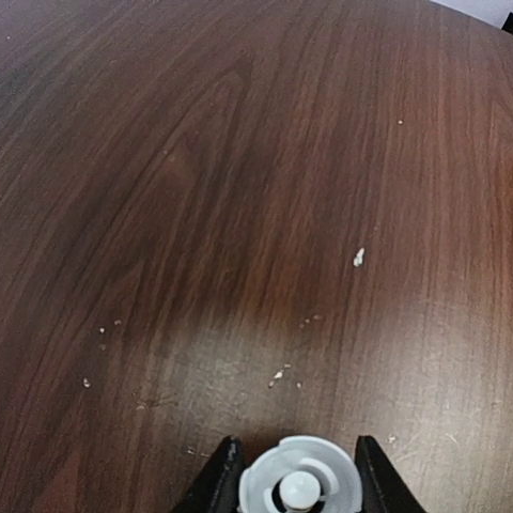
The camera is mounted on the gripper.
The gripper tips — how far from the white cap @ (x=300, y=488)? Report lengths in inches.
0.6

